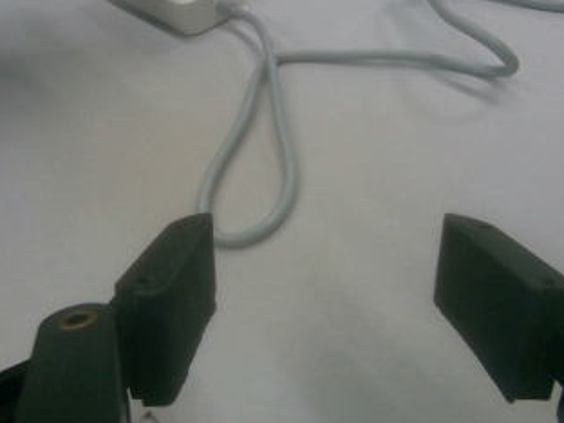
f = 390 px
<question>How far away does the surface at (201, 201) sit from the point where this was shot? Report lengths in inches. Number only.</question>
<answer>8.7</answer>
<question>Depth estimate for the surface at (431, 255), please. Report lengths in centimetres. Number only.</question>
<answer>18.6</answer>
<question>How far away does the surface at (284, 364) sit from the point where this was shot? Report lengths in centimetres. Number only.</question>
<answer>16.4</answer>
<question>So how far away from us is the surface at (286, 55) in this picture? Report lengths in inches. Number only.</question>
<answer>11.8</answer>
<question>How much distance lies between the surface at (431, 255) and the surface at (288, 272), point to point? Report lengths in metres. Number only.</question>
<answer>0.069</answer>
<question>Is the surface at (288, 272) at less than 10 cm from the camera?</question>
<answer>Nope</answer>
